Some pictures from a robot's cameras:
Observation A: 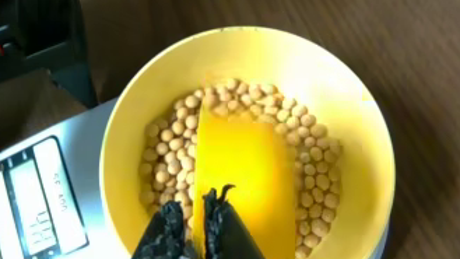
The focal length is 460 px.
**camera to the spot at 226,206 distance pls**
9.6cm

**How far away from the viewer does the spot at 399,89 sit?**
27.9cm

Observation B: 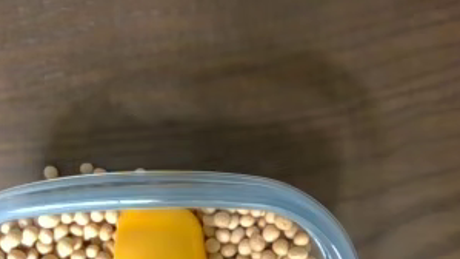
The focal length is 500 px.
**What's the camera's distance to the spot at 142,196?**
17.3cm

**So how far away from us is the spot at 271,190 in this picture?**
17.4cm

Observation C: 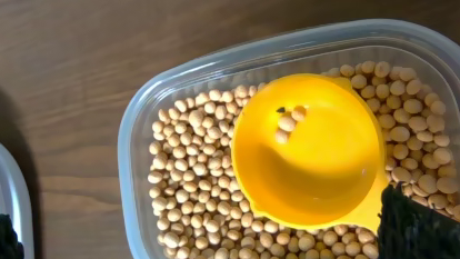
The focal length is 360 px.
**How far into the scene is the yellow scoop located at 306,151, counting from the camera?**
18.2cm

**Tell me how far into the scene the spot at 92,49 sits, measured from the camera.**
28.5cm

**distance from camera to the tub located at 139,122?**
18.6cm

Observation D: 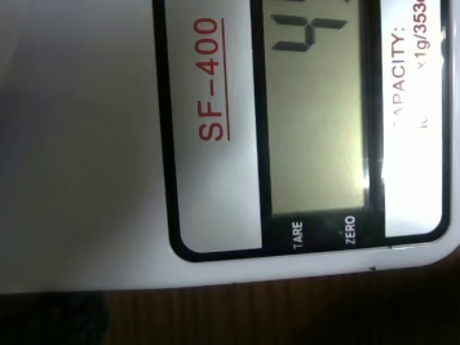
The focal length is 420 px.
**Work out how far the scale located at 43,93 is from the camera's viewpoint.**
8.3cm

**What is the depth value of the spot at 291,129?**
8.1cm

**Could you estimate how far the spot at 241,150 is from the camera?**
8.2cm

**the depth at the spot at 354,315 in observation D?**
10.1cm

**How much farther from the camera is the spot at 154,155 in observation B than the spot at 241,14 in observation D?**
16.2cm

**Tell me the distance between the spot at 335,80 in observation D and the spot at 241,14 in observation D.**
2.2cm

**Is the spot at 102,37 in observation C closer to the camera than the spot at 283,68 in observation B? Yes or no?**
No

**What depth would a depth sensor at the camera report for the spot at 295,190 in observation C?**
17.9cm

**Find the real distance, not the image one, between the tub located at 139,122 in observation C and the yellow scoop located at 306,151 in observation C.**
8.6cm

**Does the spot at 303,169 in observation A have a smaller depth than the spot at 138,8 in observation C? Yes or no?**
Yes

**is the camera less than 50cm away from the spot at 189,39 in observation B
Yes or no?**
Yes

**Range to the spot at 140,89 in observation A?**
20.6cm

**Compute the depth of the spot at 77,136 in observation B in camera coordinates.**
24.0cm

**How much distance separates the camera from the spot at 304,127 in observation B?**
24.0cm

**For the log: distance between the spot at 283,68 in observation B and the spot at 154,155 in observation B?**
7.3cm

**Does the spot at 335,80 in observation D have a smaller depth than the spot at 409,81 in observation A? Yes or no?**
Yes

